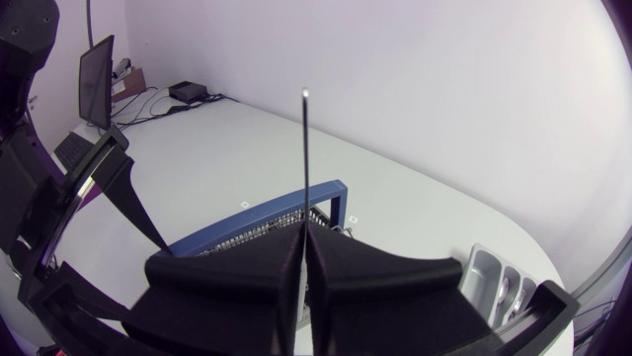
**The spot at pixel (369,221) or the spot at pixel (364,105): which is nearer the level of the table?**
the spot at pixel (369,221)

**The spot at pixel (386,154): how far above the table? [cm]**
0.0 centimeters

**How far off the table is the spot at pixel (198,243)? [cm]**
21.5 centimeters

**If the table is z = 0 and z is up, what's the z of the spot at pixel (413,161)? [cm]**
1.5 centimeters

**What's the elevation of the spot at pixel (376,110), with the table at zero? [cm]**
12.8 centimeters

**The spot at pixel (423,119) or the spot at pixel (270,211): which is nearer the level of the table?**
the spot at pixel (423,119)

